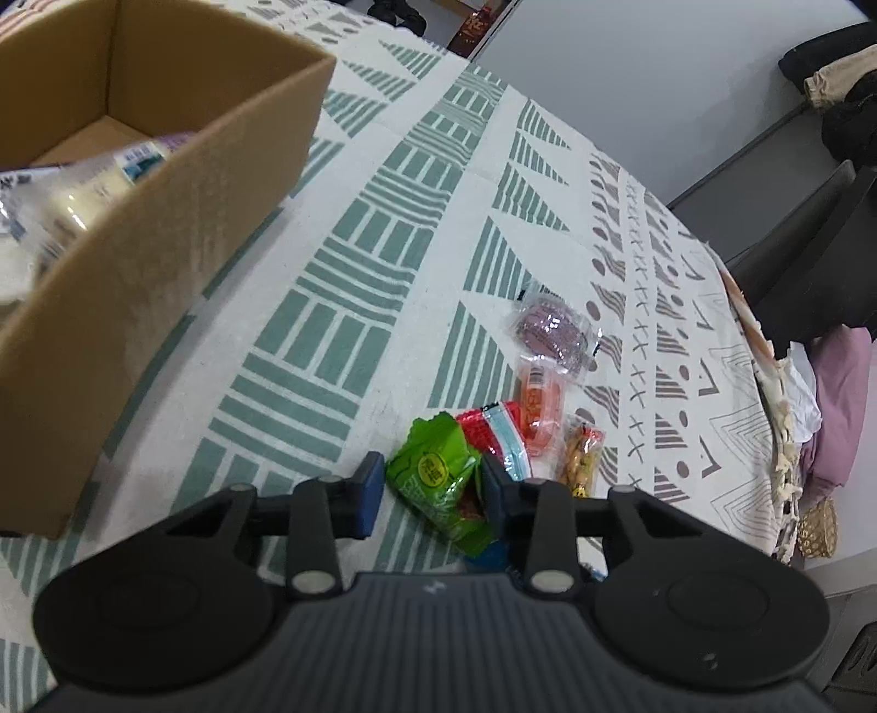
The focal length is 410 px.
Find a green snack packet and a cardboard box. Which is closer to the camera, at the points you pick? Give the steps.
Green snack packet: pixel (433, 469), depth: about 14.1 cm
Cardboard box: pixel (157, 253), depth: about 9.0 cm
Compare the depths: 9.0 < 14.1
Answer: cardboard box
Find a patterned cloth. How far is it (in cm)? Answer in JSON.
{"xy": [363, 313], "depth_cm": 19.7}
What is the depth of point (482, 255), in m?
0.255
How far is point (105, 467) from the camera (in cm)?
11.4
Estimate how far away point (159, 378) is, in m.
0.138
